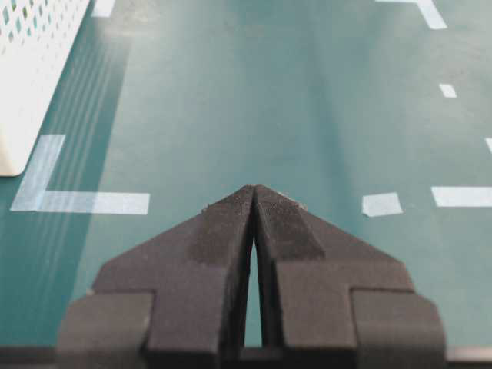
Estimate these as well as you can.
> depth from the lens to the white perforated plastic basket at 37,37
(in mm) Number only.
350
